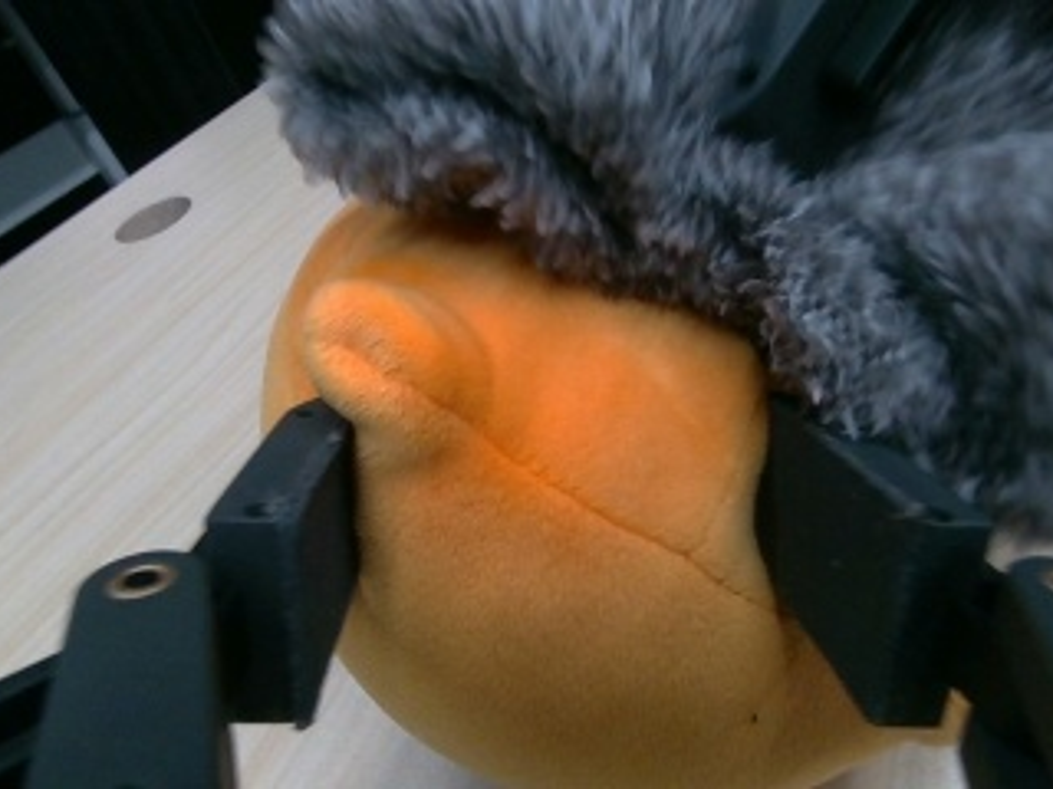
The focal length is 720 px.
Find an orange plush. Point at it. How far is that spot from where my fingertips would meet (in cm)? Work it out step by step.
Where the fingertips would meet: at (557, 442), depth ~ 11.4 cm
Orange plush: at (570, 639), depth ~ 8.0 cm
Ahead = object depth - fingertip depth = 8.0 - 11.4 = -3.4 cm
Right of the fingertips ~ -0.1 cm
Down from the fingertips ~ 2.0 cm
Total distance = sqrt(ahead**2 + right**2 + down**2) = sqrt((-3.4)**2 + (-0.1)**2 + 2.0**2) = 3.9 cm
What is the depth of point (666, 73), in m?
0.08
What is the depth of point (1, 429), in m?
0.31
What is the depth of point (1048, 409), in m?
0.08
